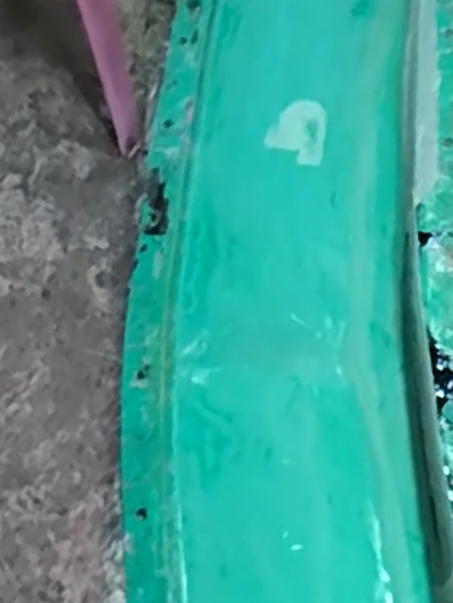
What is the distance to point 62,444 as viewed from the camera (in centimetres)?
142.0

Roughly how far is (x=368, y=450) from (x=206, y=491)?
11.9 cm

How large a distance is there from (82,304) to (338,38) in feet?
3.030

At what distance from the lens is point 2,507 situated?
1.369m

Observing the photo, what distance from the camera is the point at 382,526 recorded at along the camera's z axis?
0.555m

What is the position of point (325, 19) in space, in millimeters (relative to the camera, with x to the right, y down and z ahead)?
(89, -254, 732)

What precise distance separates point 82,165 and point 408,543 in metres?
1.261

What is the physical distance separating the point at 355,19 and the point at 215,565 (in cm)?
48.7

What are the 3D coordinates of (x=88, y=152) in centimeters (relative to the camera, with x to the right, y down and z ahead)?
(-28.2, -30.4, 165.5)

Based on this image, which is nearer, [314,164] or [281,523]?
[281,523]

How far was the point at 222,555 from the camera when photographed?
1.826ft

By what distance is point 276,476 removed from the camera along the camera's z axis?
579 millimetres

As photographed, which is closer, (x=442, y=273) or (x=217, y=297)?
(x=442, y=273)

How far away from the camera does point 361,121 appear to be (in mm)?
701

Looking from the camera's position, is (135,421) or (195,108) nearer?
(135,421)

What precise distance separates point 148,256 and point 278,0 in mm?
277

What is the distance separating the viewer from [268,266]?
649 millimetres

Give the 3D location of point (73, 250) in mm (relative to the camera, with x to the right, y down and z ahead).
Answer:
(-300, -100, 1592)

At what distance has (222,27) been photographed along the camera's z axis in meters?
0.725

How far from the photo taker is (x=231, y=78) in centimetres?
71.0

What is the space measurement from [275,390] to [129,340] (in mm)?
117
